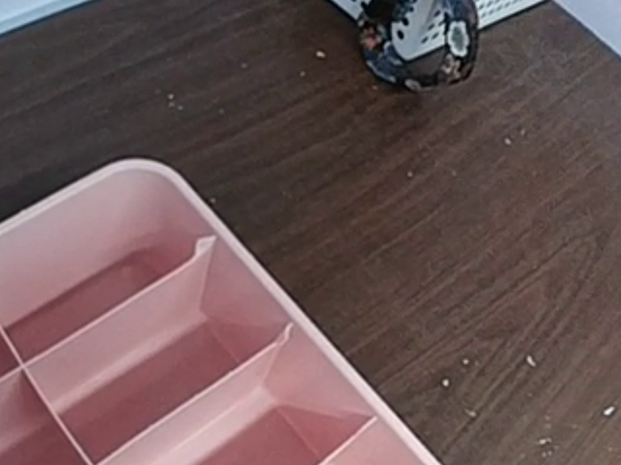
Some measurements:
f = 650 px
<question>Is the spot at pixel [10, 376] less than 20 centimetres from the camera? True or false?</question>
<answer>false</answer>
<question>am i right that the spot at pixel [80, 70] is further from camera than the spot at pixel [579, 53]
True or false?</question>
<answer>false</answer>
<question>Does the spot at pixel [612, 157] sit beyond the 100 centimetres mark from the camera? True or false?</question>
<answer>false</answer>
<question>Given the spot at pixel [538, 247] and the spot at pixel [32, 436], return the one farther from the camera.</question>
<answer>the spot at pixel [538, 247]</answer>
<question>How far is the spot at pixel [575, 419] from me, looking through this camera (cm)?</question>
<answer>39.7 centimetres</answer>
